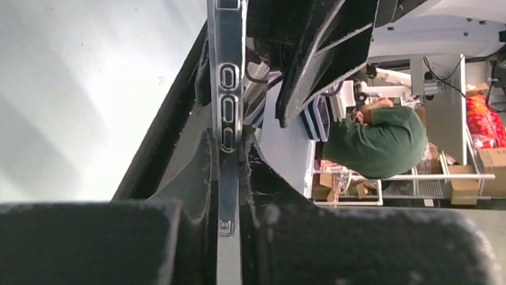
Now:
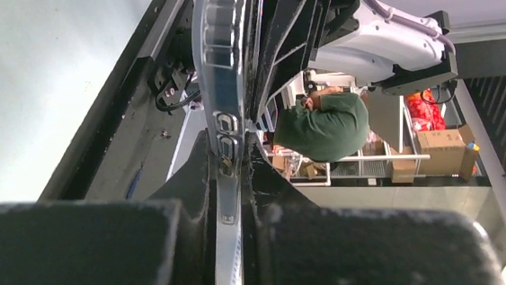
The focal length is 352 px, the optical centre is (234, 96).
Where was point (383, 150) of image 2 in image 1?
[440, 169]
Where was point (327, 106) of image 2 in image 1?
[378, 120]
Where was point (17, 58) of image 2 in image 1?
[104, 54]
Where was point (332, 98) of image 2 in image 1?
[384, 112]
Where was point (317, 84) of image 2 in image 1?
[369, 96]
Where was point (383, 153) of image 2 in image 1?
[440, 172]
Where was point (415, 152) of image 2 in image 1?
[477, 171]
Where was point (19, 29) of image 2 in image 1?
[106, 27]
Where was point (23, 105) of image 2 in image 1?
[109, 97]
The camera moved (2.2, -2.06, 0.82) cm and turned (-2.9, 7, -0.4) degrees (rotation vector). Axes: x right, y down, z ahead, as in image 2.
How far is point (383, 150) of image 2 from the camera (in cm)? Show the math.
Match in image 1: (440, 169)
Lens distortion: small
Corrected for the turn = (440, 169) rotated by (2.9, -7, 0.4) degrees = (384, 148)
Parallax in y = 148 - 150 = -2 px, too small to triangulate
Depth ~ 429.0 cm
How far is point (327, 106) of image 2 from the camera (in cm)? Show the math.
Match in image 1: (378, 120)
Lens distortion: small
Corrected for the turn = (378, 120) rotated by (2.9, -7, 0.4) degrees = (330, 102)
Parallax in y = 102 - 106 = -4 px, too small to triangulate
Depth ~ 205.3 cm
